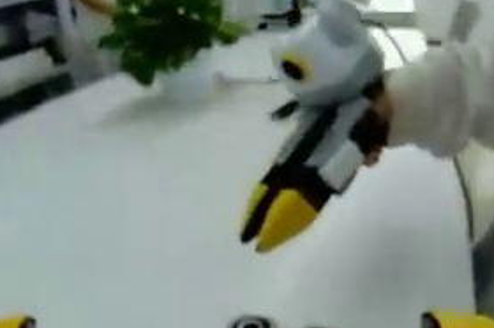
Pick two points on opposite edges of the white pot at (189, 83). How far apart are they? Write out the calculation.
True size ≈ 13.5 cm
Edges: (166, 96), (214, 70)
Size in the image = √((214 - 166)² + (96 - 70)²) = 55 px
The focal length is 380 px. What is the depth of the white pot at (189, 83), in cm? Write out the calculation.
Depth = focal length × true size / size in the image = 380 × 13.5 / 55 = 93.3 cm
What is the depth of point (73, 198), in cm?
54.5
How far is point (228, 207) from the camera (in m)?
0.476
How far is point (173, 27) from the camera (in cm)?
80.9
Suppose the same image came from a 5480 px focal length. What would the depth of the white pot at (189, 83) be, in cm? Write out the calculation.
Depth = focal length × true size / size in the image = 5480 × 13.5 / 55 = 1345.1 cm
